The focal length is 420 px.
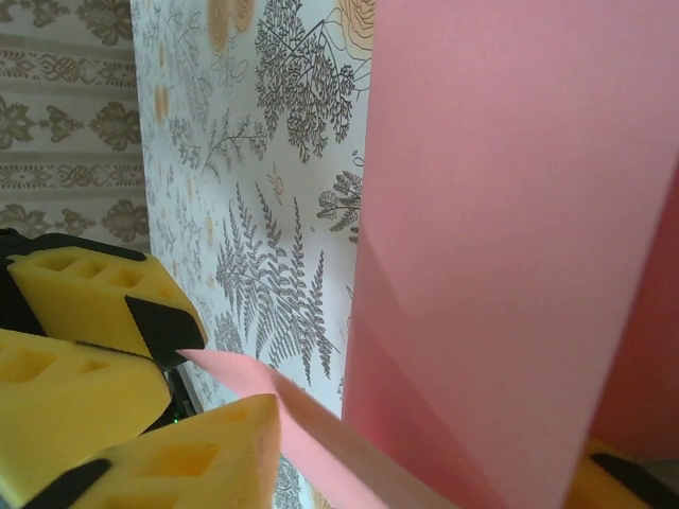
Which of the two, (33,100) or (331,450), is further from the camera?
(33,100)

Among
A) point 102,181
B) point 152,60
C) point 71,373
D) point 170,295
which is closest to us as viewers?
point 71,373

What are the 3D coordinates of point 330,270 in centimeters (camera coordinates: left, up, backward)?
(0.4, -0.6, -14.9)

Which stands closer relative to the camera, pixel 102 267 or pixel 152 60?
pixel 102 267

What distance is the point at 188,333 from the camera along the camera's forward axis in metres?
0.13

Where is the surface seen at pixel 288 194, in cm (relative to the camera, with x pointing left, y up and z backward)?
(2.3, 2.5, -17.2)

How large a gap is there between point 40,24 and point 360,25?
0.60 meters

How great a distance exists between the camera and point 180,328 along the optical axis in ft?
0.41

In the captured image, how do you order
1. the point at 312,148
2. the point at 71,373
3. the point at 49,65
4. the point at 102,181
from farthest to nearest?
1. the point at 102,181
2. the point at 49,65
3. the point at 312,148
4. the point at 71,373

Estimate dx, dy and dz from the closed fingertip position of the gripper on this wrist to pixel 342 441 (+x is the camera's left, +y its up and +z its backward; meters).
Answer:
(0.001, -0.008, -0.003)

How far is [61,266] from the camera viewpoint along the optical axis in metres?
0.14

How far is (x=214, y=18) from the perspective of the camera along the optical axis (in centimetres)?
22.7

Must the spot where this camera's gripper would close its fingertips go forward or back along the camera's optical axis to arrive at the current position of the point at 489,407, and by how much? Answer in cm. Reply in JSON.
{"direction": "back", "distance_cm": 2.1}

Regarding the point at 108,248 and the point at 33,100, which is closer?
the point at 108,248

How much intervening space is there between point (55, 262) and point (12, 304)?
0.02 metres

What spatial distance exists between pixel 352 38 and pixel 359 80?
0.01 metres

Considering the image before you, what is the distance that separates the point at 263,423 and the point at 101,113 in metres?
0.65

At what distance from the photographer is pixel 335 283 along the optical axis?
0.481ft

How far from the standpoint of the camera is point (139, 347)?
13.2 cm

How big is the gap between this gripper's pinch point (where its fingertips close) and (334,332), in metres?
0.06

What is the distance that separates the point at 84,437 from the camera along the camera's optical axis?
95mm

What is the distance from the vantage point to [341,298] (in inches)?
5.71

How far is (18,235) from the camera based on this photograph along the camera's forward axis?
5.62 inches

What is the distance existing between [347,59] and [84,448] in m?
0.12

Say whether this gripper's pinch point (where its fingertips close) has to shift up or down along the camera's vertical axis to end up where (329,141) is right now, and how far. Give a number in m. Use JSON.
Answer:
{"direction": "up", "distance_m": 0.073}

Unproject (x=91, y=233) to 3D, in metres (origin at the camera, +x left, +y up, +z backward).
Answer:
(0.380, 0.031, -0.621)
